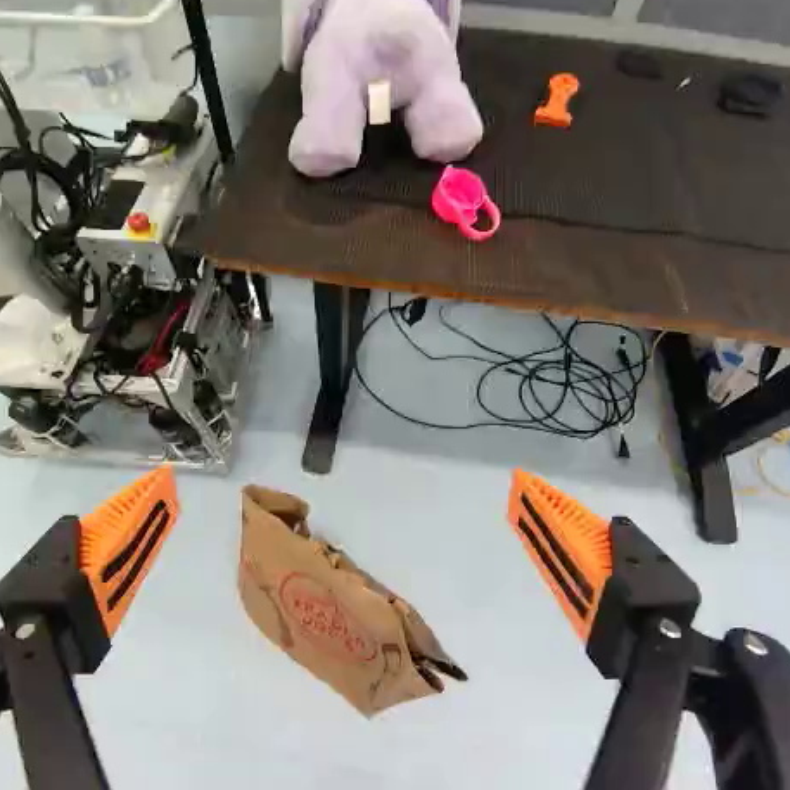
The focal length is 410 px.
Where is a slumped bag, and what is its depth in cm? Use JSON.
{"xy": [332, 621], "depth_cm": 64.6}
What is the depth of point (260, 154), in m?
0.481
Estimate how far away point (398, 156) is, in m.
0.482
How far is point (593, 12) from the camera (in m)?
0.709
